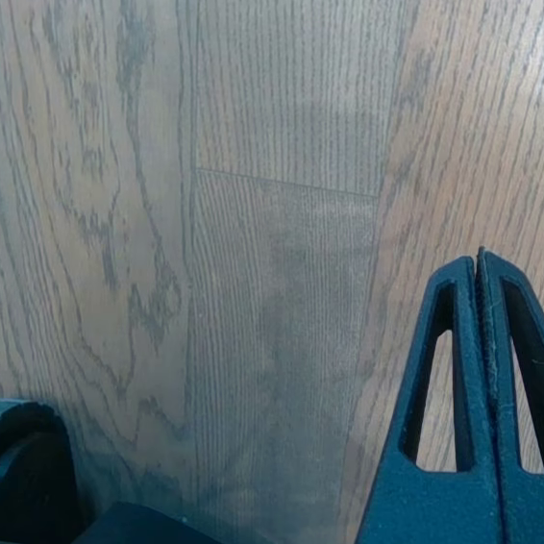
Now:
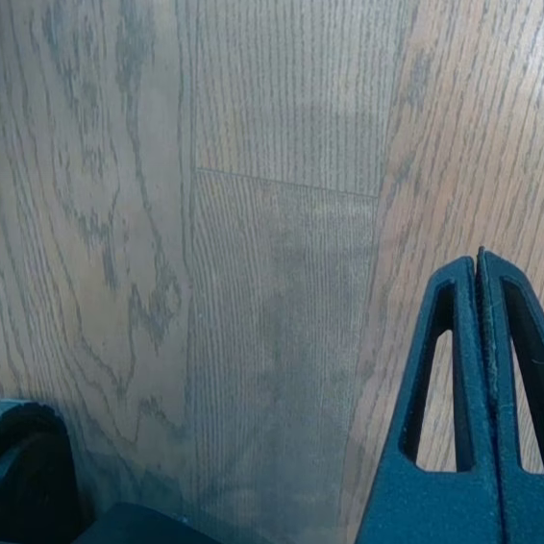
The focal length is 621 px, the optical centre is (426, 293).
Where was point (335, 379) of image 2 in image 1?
[335, 378]
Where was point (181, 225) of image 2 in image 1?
[181, 224]
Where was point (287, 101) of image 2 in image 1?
[288, 101]
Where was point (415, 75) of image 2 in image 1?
[416, 75]
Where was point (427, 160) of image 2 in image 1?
[427, 159]
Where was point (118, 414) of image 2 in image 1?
[118, 414]
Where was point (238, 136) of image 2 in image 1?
[239, 135]
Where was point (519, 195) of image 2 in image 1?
[519, 195]
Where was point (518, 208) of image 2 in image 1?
[518, 208]
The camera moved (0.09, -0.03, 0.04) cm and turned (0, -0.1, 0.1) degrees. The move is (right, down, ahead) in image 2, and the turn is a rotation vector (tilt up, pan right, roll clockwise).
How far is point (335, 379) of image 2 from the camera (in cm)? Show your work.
In image 1: (335, 378)
Lens distortion: small
With the camera's turn undone = (335, 378) rotated by (0, 0.1, -0.1) degrees = (336, 378)
Parallax in x = 336 - 335 = 1 px, too small to triangulate
Estimated depth: about 47.1 cm
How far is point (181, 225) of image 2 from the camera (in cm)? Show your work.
In image 1: (181, 224)
Lens distortion: small
With the camera's turn undone = (181, 224) rotated by (0, 0.1, -0.1) degrees = (182, 224)
Parallax in x = 182 - 181 = 1 px, too small to triangulate
Estimated depth: about 43.4 cm
